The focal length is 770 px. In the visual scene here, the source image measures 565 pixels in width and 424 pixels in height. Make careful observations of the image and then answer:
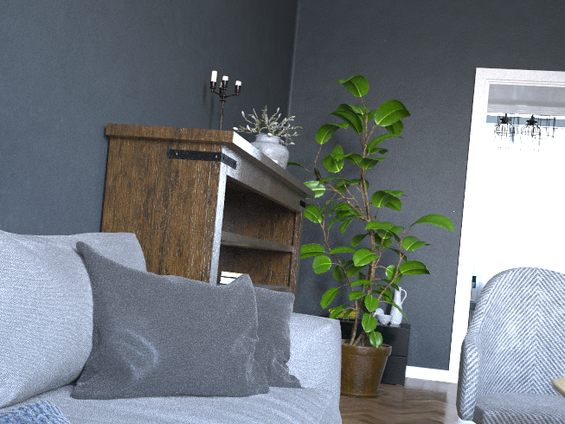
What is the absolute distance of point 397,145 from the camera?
570cm

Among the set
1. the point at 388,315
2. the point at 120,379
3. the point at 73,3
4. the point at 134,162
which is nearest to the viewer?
the point at 120,379

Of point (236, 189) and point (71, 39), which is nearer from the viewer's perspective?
point (71, 39)

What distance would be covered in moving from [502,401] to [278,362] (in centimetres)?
66

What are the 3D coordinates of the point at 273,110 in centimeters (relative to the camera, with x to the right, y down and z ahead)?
(-6, -71, 539)

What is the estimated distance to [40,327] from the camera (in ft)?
5.02

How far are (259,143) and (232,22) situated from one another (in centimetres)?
71

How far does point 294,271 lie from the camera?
14.1ft

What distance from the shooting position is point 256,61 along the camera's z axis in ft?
15.7

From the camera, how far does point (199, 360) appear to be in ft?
5.67

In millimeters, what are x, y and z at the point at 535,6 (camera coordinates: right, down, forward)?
(1816, -1473, 5606)

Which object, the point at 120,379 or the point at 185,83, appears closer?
the point at 120,379

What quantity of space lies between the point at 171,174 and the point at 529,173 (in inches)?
318

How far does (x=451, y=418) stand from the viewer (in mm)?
4057

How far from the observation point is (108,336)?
165cm

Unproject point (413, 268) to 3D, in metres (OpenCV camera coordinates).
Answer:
(0.76, 0.33, 4.46)

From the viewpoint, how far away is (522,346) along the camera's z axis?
2.44 m

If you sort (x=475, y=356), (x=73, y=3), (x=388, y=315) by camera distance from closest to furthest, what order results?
(x=475, y=356)
(x=73, y=3)
(x=388, y=315)

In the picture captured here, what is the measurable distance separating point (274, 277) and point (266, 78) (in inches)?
56.5

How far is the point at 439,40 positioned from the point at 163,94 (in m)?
3.08

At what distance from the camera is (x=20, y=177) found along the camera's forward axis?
2.15 meters

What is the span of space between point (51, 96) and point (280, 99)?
11.1 ft

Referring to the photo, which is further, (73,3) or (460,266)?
(460,266)
